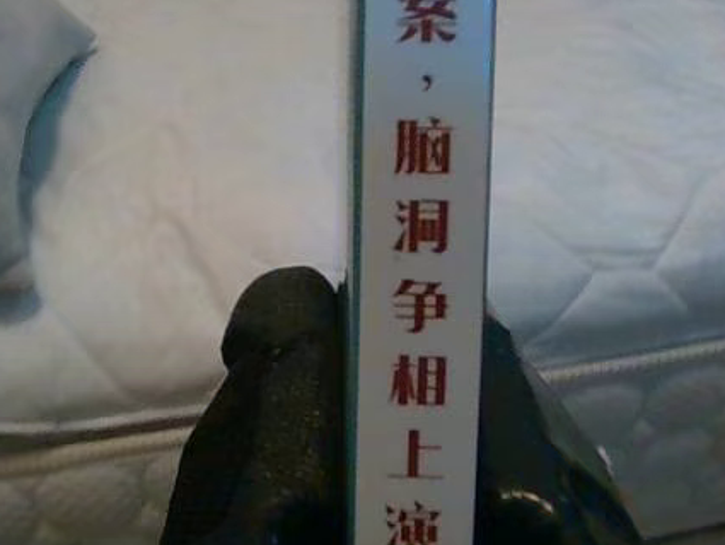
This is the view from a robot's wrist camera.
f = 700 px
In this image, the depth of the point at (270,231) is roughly 17.2 inches.
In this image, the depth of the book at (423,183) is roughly 2.4 inches.
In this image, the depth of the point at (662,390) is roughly 18.6 inches.
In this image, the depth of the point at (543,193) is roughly 18.1 inches.
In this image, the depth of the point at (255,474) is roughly 2.4 inches.
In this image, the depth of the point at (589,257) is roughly 17.2 inches.
